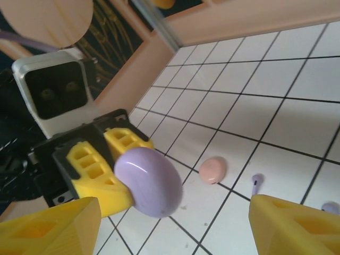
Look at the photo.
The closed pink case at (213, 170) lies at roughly 0.376 metres from the camera.
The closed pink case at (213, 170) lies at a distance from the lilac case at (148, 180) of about 0.275 metres.
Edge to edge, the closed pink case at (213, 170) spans 0.050 metres.
